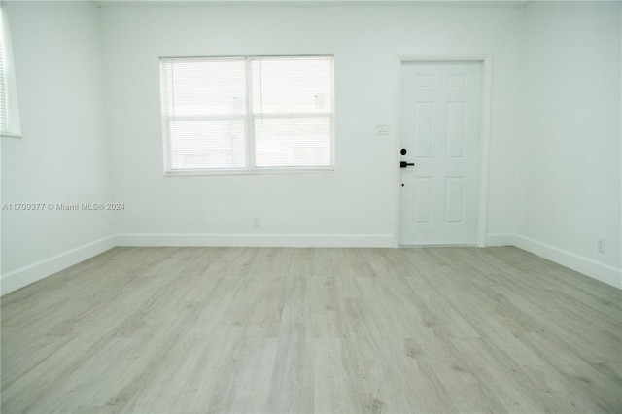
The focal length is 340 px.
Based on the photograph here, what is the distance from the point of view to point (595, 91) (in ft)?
9.98

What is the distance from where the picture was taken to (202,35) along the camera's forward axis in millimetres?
4012

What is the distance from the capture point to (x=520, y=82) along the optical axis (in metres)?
4.04

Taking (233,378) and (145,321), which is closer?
(233,378)

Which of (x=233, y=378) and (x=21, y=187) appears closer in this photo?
(x=233, y=378)

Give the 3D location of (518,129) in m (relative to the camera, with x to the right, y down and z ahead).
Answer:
(2.47, -0.92, 4.09)

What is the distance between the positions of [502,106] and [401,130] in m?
1.22

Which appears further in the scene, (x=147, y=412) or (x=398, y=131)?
(x=398, y=131)

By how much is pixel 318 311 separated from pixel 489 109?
128 inches

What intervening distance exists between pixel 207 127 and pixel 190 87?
509mm

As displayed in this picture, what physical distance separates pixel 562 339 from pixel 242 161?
3.46 m

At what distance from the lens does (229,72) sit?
4.09 meters

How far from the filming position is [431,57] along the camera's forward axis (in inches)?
157

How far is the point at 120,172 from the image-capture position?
13.8 feet

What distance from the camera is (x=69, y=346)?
1.92m

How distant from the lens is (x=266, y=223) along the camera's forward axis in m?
4.22

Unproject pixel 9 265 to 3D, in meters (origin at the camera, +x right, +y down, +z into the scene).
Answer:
(-2.43, 0.47, 2.77)

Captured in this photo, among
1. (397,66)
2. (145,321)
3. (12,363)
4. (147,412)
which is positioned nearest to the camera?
(147,412)

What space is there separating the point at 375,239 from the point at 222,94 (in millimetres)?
2542

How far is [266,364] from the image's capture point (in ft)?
5.68

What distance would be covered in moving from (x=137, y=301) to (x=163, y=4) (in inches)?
132

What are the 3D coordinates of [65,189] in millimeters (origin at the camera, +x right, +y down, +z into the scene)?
(-2468, -171, 3457)

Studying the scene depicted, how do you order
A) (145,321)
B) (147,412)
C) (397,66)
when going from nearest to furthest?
(147,412)
(145,321)
(397,66)
